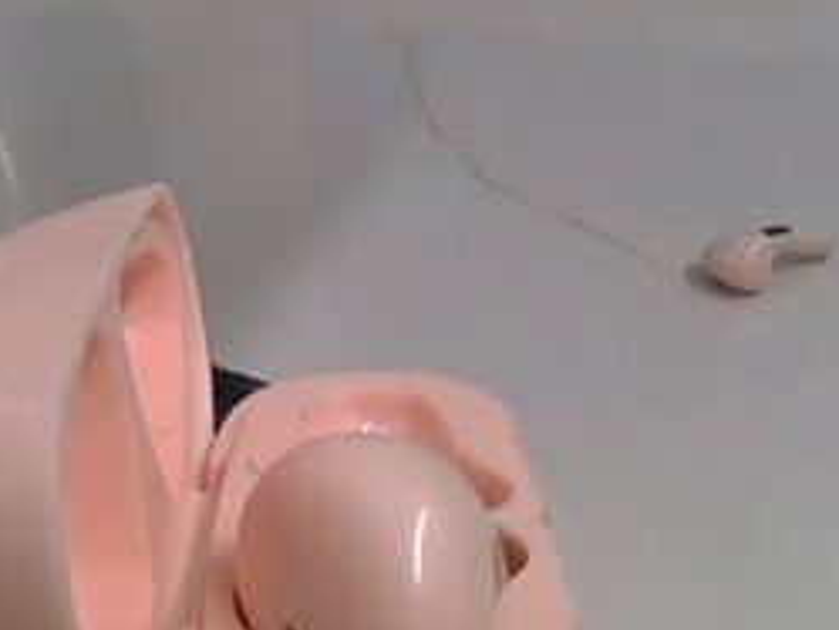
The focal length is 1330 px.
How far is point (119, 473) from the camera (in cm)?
6.7
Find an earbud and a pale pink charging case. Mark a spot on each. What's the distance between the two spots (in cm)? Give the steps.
Earbud: at (372, 574), depth ~ 6.1 cm
Pale pink charging case: at (35, 490), depth ~ 5.7 cm
Offset in the image plane ~ 1.5 cm
Depth offset = 6.1 - 5.7 = 0.4 cm
Distance = sqrt(offset in the image plane**2 + depth offset**2) = sqrt(1.5**2 + 0.4**2) = 1.6 cm
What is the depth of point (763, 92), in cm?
38.7
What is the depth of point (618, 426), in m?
0.272
